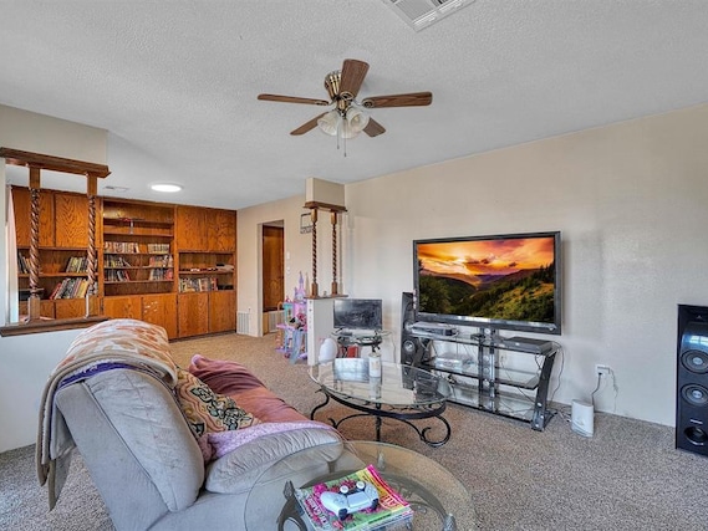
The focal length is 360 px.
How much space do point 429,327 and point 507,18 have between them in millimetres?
2479

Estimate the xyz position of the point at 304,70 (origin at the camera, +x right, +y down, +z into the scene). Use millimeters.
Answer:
(-282, -1098, 2003)

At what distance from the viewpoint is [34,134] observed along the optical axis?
2.43 m

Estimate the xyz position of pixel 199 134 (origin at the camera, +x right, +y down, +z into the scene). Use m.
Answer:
(-1.28, -1.08, 2.92)

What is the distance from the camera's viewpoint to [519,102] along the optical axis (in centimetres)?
247

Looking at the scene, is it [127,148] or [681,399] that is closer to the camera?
[681,399]

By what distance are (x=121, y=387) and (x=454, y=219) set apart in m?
3.28

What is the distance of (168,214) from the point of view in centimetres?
601

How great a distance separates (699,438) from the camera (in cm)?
229

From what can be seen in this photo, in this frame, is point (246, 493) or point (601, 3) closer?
point (246, 493)

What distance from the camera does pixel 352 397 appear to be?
225cm

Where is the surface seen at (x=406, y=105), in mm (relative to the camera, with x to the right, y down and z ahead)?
(289, -894, 2000)

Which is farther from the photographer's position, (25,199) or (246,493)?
(25,199)

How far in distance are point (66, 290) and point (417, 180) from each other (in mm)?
4912

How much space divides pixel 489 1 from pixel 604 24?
0.61 meters

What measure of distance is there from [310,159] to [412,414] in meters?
2.61

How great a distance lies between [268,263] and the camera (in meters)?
6.91

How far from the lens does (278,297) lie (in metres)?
7.06

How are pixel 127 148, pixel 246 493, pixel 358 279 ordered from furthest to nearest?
pixel 358 279
pixel 127 148
pixel 246 493

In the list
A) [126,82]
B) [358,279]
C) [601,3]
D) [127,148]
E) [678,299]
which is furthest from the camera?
[358,279]

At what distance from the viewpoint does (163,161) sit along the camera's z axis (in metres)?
3.57

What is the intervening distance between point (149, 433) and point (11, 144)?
2.46 meters

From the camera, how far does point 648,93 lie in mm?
2375
